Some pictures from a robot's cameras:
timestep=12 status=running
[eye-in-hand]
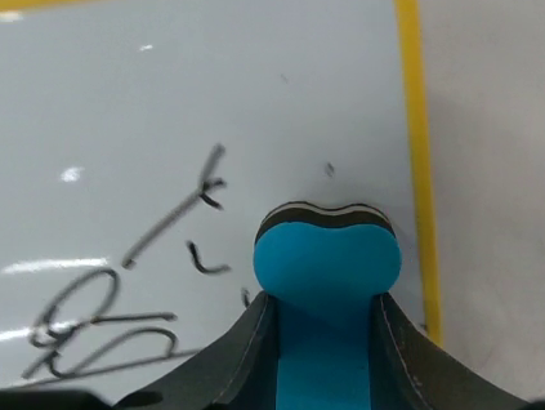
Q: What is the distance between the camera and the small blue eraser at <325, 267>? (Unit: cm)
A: 13.5 cm.
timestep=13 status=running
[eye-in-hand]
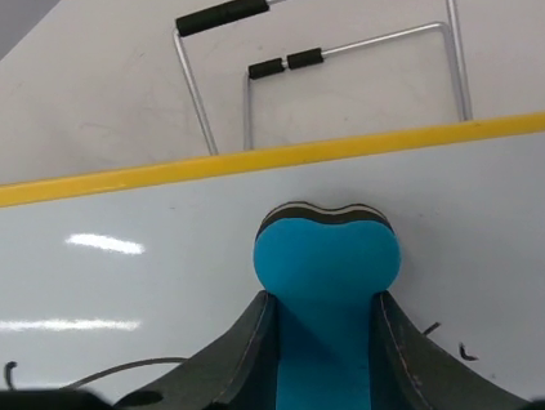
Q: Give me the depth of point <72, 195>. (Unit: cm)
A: 15.8 cm.
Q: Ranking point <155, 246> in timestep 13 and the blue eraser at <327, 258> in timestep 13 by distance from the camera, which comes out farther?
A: Point <155, 246> in timestep 13.
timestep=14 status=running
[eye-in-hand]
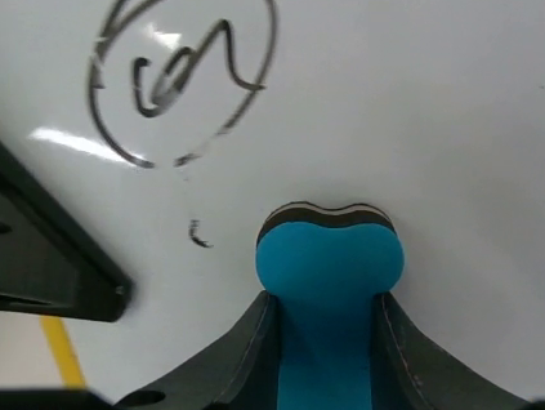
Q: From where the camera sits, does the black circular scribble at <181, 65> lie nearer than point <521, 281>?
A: Yes.
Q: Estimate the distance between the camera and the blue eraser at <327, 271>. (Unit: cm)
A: 13.3 cm.
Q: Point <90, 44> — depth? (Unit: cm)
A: 12.7 cm.
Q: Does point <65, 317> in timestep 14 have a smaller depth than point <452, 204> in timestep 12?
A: Yes.
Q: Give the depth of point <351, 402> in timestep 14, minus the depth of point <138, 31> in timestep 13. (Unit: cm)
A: -31.9 cm.
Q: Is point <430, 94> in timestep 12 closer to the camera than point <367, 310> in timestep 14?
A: No.
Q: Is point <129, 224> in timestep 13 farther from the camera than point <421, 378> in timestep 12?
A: Yes.
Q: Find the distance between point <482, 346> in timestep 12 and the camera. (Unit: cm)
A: 21.3 cm.
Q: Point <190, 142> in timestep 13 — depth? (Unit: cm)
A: 39.1 cm.
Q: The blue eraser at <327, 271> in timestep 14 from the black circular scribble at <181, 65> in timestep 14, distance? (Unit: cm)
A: 6.4 cm.
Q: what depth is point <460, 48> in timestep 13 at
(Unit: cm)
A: 34.0 cm.
